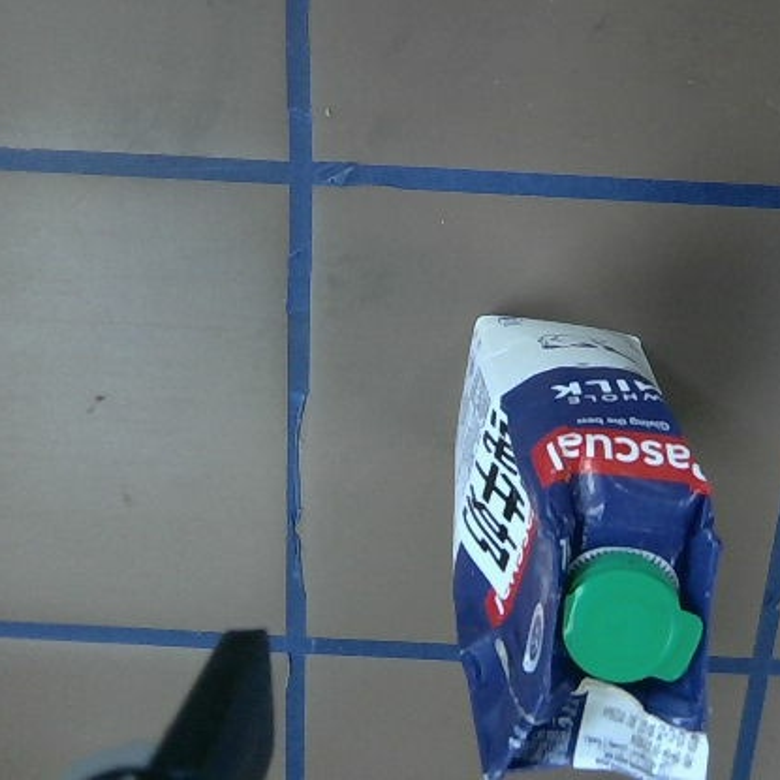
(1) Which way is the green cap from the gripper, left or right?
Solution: right
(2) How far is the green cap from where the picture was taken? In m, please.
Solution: 0.218
